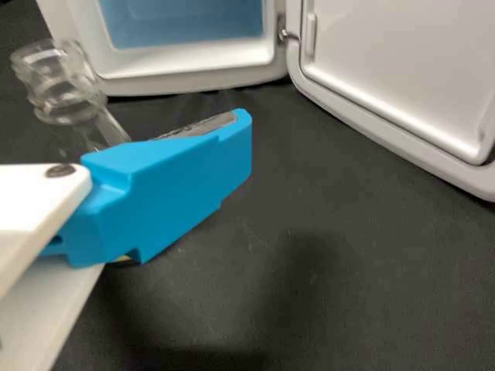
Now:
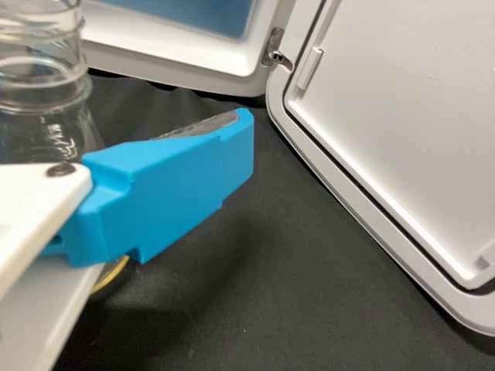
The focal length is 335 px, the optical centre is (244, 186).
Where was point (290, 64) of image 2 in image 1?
[297, 38]
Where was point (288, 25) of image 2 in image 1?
[287, 5]
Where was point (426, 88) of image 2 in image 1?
[395, 11]
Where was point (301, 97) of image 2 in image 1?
[313, 61]
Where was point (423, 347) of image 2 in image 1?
[453, 225]
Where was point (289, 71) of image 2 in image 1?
[298, 44]
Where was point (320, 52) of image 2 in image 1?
[314, 16]
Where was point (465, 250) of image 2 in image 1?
[469, 133]
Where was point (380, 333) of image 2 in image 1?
[408, 221]
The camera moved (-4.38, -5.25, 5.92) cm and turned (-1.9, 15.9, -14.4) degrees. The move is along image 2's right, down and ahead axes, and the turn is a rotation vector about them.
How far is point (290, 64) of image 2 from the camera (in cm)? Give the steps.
Match in image 1: (297, 38)
Lens distortion: small
Corrected for the turn = (297, 38) rotated by (1.9, -15.9, 14.4) degrees = (241, 34)
Parallax in x = 241 - 290 = -49 px
Pixels from centre = 241 - 244 = -3 px
Depth = (focal length * move right - pixels from centre * move ahead) / parallax = (335 * (-4.38) - (-3) * 5.92) / (-49) = (-1467.3 - (-17.76)) / (-49) = -1449.54 / (-49) = 29.6 cm
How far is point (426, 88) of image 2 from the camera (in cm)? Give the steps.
Match in image 1: (395, 11)
Lens distortion: small
Corrected for the turn = (395, 11) rotated by (1.9, -15.9, 14.4) degrees = (331, 43)
Parallax in x = 331 - 426 = -95 px
Pixels from centre = 331 - 244 = 87 px
Depth = (focal length * move right - pixels from centre * move ahead) / parallax = (335 * (-4.38) - 87 * 5.92) / (-95) = (-1467.3 - 515.04) / (-95) = -1982.34 / (-95) = 20.9 cm
